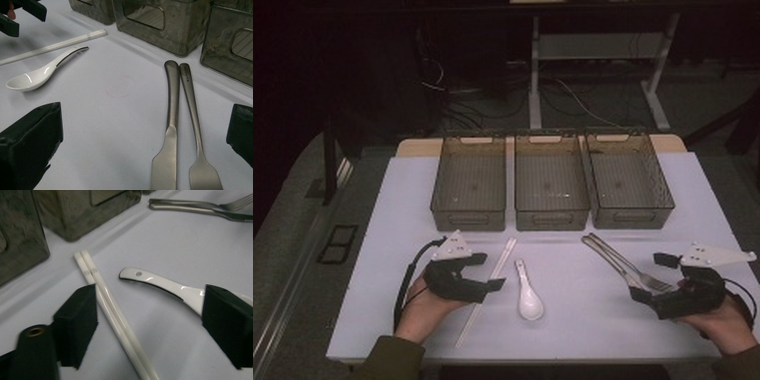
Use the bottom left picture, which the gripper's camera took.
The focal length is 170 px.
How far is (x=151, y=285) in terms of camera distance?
0.591ft

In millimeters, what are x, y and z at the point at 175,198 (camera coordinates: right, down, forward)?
(88, -153, 300)

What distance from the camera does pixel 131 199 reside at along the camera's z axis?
25.2 centimetres

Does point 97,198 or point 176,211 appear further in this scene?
point 176,211

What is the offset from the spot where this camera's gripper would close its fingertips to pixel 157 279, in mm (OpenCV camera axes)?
(16, -13, 58)

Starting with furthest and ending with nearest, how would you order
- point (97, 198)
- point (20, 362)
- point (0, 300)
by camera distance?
point (97, 198)
point (0, 300)
point (20, 362)

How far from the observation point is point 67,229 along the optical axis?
190mm

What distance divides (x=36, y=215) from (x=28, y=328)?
11.7 centimetres

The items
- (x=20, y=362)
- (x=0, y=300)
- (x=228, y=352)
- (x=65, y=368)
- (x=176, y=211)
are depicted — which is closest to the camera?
(x=20, y=362)

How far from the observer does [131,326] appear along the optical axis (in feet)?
0.50

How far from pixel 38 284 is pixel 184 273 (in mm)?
154

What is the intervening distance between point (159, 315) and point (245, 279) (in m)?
0.13

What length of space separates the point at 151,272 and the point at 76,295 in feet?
0.39

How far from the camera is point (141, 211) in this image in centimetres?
26.1

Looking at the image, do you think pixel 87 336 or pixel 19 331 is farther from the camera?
pixel 19 331

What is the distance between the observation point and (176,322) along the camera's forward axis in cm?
15.8

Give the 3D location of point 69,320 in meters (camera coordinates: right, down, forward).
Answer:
(-0.021, 0.014, 0.066)

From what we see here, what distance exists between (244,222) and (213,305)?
0.907 ft

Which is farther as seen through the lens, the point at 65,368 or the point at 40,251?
the point at 40,251

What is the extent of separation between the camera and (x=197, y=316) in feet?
0.54

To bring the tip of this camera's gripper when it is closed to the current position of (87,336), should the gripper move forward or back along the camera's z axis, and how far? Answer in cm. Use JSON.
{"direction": "back", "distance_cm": 3.1}

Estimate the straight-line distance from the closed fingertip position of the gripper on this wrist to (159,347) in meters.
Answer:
0.06

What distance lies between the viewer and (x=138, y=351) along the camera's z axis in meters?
0.14

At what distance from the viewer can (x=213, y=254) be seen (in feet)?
0.73

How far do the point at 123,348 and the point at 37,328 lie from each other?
86mm

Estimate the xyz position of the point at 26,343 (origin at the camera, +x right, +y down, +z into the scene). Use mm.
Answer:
(-34, 20, 60)

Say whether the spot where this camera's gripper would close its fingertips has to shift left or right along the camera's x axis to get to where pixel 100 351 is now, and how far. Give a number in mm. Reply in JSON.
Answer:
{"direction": "left", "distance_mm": 36}
